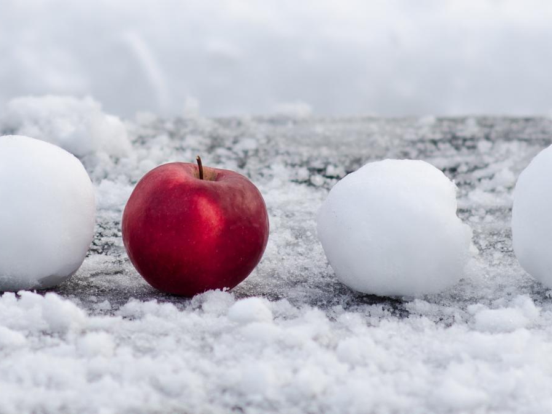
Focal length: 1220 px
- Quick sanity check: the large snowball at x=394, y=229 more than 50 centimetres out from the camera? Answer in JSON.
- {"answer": true}
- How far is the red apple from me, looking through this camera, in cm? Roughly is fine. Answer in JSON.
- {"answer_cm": 64}
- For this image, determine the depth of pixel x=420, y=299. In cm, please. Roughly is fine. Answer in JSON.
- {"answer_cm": 65}
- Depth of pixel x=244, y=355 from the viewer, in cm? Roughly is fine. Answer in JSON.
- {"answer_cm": 57}
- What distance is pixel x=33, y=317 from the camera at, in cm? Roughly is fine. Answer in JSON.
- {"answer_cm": 59}
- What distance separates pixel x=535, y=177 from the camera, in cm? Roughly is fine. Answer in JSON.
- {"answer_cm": 65}
